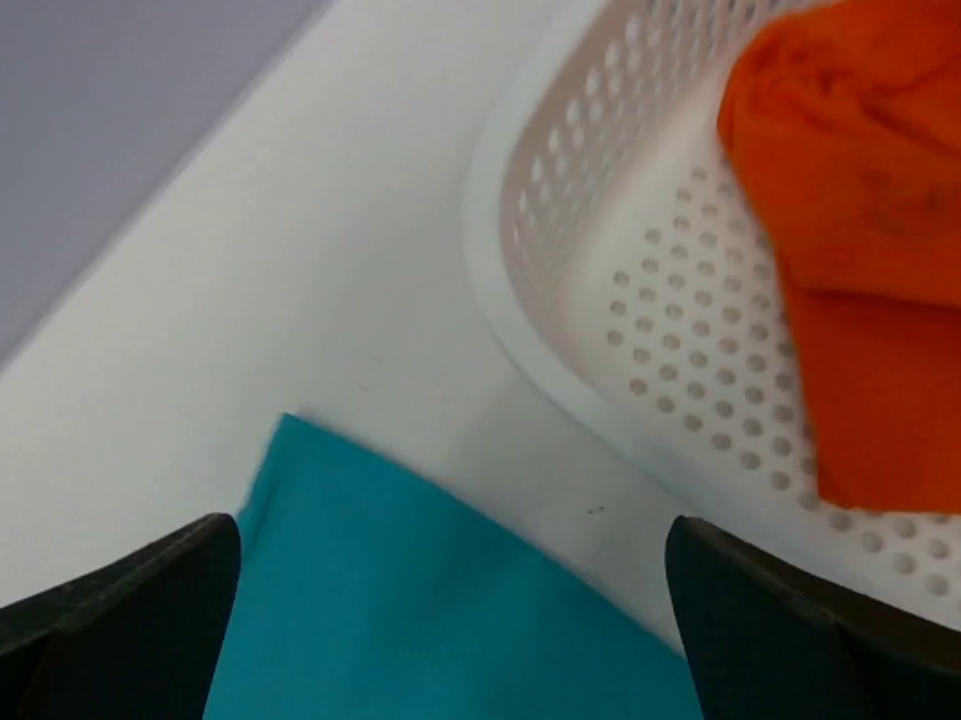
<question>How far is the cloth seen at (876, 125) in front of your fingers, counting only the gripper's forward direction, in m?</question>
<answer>Roughly 0.160 m ahead of the tips.</answer>
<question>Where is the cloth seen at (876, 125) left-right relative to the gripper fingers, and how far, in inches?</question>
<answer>Roughly 6.0 in to the right.</answer>
